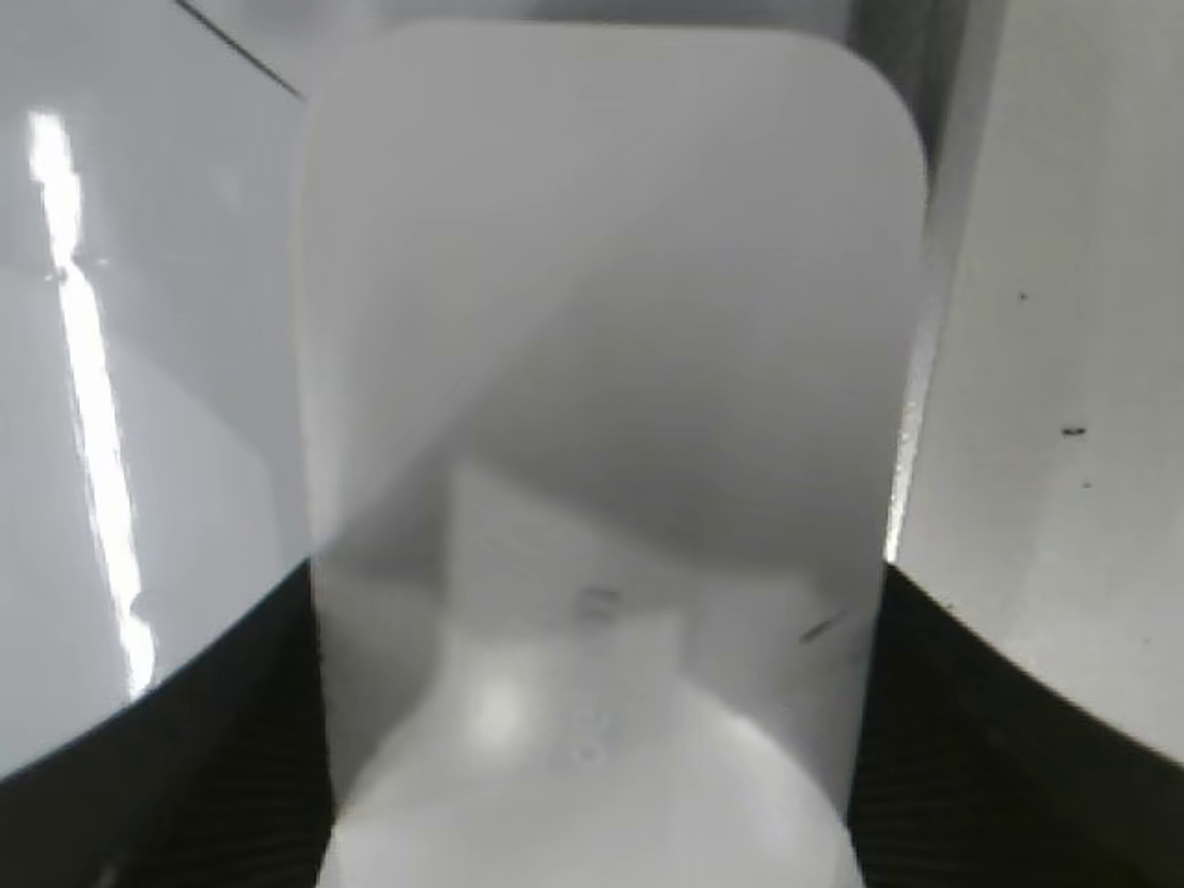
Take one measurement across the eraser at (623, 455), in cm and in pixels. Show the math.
Physical size ≈ 6.1 cm
Edges: (306, 455), (894, 455)
Apparent size = 894 - 306 = 588 px
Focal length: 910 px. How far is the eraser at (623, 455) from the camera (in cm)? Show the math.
Depth = focal length * physical size / apparent size = 910 * 6.1 / 588 = 9.4 cm
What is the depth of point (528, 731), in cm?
10.1
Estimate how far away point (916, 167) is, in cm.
8.8
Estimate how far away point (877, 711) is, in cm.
9.6
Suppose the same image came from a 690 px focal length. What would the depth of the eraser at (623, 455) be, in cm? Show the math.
Depth = focal length * physical size / apparent size = 690 * 6.1 / 588 = 7.2 cm
